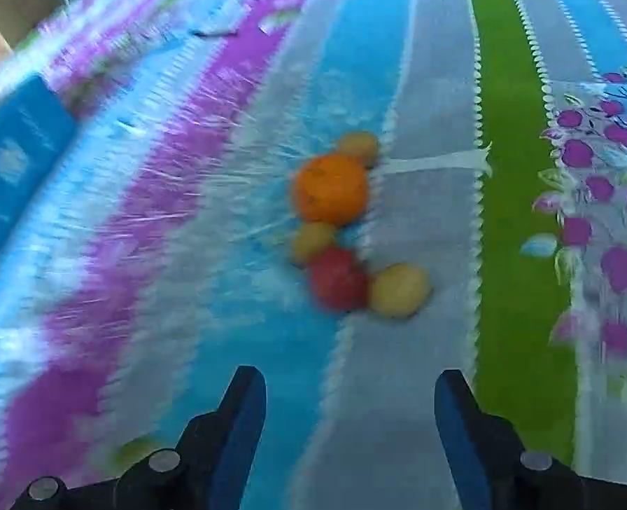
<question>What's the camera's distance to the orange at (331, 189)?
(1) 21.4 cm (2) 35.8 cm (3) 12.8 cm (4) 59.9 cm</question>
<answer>1</answer>
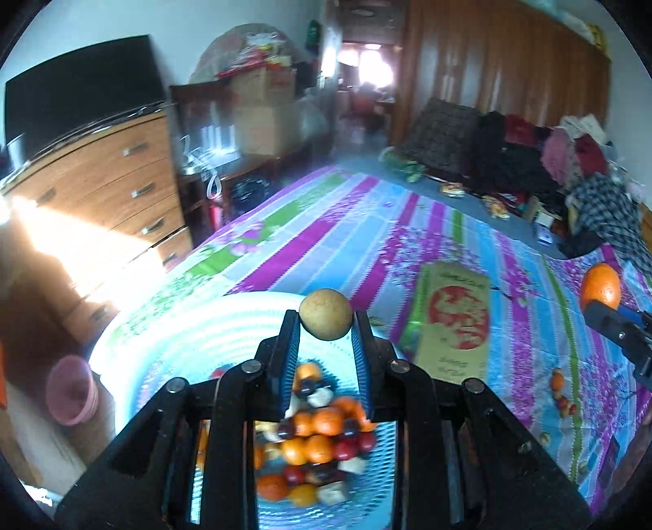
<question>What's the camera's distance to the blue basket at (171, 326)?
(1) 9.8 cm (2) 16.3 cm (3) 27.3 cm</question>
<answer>3</answer>
